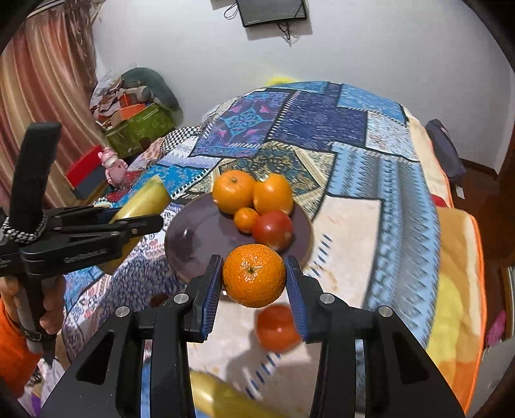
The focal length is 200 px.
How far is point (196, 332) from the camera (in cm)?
6.2
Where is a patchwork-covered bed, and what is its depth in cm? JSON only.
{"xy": [380, 180], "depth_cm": 28.3}
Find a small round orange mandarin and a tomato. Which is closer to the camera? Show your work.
Small round orange mandarin: at (254, 279), depth ≈ 10.0 cm
Tomato: at (277, 328), depth ≈ 14.5 cm
Compare the depths: 10.0 < 14.5
Closer to the camera: small round orange mandarin
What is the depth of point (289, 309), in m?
0.161
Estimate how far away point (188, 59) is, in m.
1.108
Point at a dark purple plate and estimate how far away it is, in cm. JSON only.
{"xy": [200, 235], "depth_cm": 27.5}
